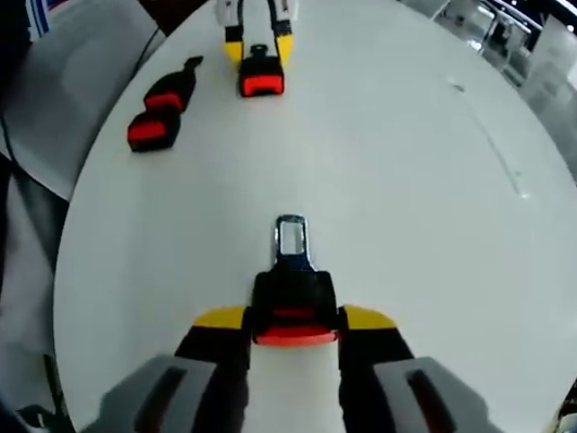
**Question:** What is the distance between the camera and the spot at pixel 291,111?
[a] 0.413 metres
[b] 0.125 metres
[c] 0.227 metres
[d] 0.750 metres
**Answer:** c

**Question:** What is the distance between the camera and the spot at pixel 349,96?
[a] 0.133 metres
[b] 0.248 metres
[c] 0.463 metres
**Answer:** b

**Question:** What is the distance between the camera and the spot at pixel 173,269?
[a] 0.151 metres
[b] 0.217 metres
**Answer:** a

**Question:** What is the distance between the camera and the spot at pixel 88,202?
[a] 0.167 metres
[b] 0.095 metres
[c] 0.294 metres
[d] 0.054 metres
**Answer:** a

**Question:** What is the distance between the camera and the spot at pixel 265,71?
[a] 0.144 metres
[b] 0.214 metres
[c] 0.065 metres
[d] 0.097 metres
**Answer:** b

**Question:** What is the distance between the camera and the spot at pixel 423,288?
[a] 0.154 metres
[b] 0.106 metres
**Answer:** a

